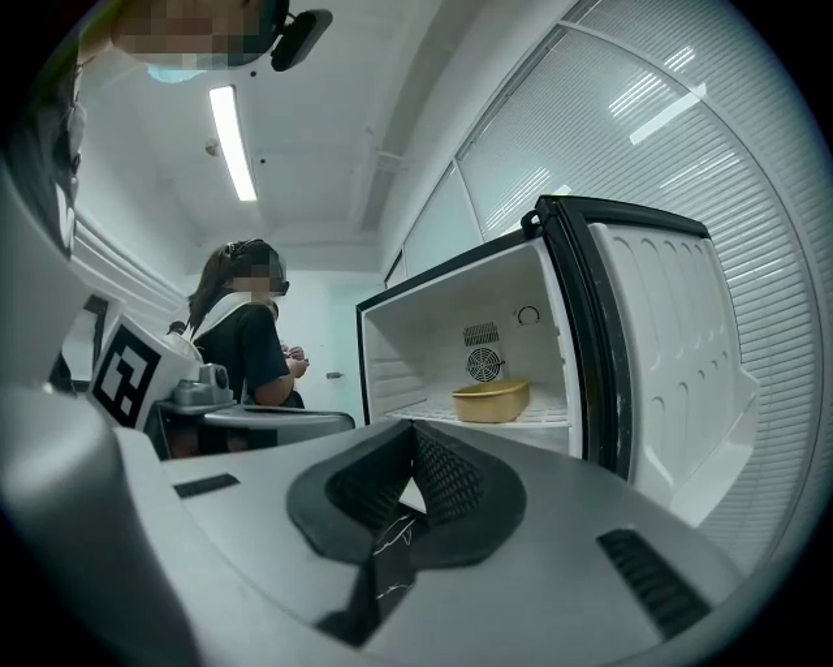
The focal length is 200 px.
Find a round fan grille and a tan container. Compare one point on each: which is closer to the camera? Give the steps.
Round fan grille: at (484, 365), depth ≈ 44.2 cm
Tan container: at (496, 401), depth ≈ 26.8 cm
Depths: 26.8 < 44.2
Closer: tan container
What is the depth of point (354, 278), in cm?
280.8
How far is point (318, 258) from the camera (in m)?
2.67
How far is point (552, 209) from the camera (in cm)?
16.4
